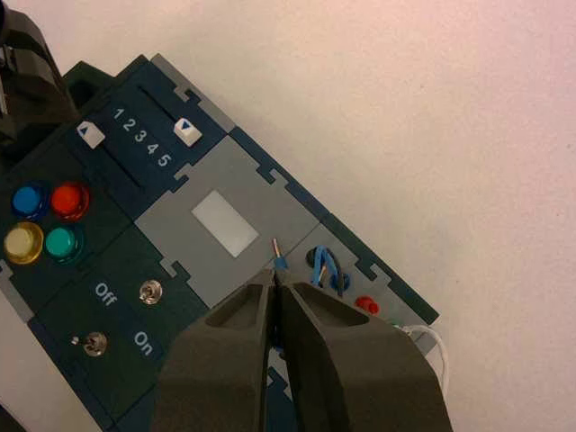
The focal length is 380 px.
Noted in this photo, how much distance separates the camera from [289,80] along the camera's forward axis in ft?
1.31

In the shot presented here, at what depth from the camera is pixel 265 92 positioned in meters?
0.40

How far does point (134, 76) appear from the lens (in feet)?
1.00

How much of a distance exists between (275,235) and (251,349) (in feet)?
0.65

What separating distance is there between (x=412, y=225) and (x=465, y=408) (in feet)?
0.51

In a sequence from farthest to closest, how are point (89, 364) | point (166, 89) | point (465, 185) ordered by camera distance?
point (465, 185) > point (166, 89) > point (89, 364)

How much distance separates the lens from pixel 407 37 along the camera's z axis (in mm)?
406

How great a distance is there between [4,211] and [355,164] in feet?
1.01

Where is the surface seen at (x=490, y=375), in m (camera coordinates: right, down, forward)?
(0.165, 0.132, 0.331)

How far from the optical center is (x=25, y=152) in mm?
305

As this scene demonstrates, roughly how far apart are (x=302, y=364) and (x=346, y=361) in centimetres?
3.5

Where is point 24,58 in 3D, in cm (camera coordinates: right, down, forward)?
(-15.4, -9.2, 20.8)

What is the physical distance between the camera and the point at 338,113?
0.39 metres

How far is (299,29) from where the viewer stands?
0.41 metres

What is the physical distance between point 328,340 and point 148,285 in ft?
0.70

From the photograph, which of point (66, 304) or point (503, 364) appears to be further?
point (503, 364)

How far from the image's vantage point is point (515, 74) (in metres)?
0.39

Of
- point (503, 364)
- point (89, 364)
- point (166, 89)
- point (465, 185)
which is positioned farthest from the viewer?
point (465, 185)

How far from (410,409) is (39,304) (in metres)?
0.28

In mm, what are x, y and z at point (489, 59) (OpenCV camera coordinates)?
(197, -154, 398)

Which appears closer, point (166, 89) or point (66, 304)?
point (66, 304)

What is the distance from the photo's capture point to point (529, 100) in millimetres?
386

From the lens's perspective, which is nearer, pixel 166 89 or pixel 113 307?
pixel 113 307
